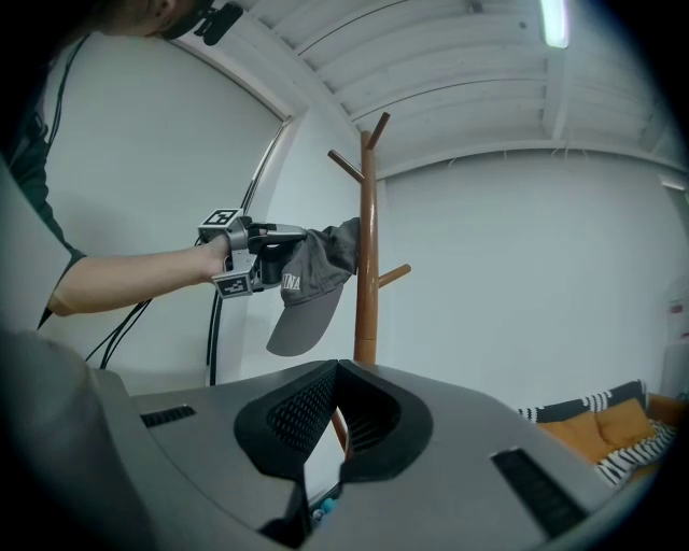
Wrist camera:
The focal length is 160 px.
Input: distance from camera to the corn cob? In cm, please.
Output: No corn cob in view
Input: Locate the cap with one point.
Output: (313, 280)
Input: What's the distance between the spot at pixel (339, 186) and the spot at pixel (317, 274)? In cm, please.
Output: 91.7
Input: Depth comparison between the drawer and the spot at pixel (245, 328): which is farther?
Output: Not in view
